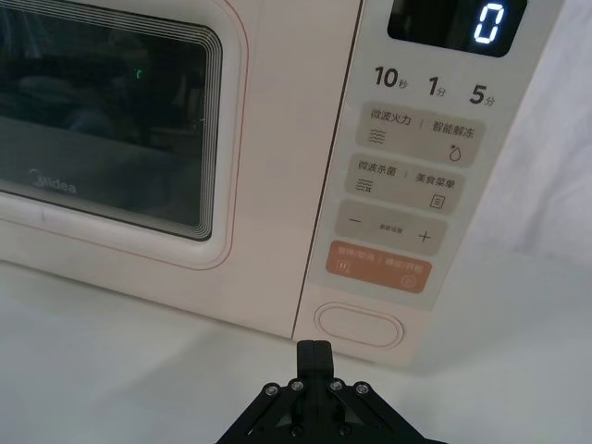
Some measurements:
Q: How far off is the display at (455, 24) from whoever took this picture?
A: roughly 0.152m
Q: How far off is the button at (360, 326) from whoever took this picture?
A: roughly 0.233m
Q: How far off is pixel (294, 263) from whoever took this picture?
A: roughly 0.223m
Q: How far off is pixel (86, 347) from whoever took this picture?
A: roughly 0.233m
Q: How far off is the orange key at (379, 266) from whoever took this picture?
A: roughly 0.211m
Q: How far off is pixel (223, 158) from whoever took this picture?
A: roughly 0.204m
